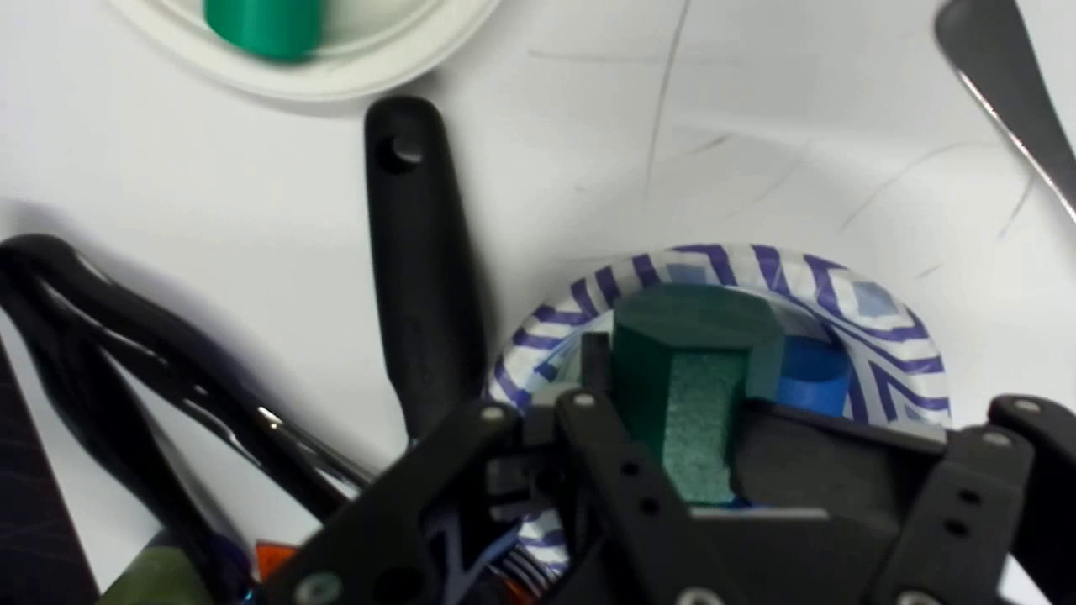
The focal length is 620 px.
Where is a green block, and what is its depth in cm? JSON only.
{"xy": [696, 333], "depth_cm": 13.7}
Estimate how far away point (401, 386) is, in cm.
21.0
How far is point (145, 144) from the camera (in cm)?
21.8
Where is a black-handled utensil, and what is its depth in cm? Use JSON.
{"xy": [424, 265], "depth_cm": 19.7}
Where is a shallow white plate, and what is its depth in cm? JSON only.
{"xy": [390, 36], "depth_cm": 17.9}
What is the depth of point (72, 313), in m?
0.234
